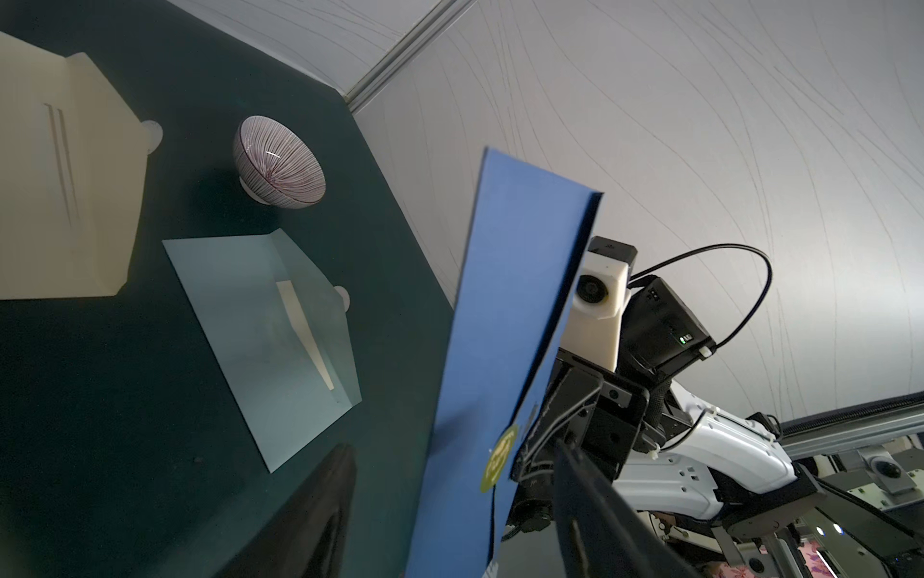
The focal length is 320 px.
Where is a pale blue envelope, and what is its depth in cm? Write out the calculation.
Position in the image: (261, 321)
Endpoints: (238, 236), (327, 426)
Size in the image = √((327 − 238)² + (426 − 236)²) = 210 px
Actual size ≈ 21.7 cm
Distance = focal length × actual size / size in the image = 320 × 21.7 / 210 = 33.1 cm
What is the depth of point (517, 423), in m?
0.127
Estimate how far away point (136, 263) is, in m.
0.262
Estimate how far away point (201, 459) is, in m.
0.260
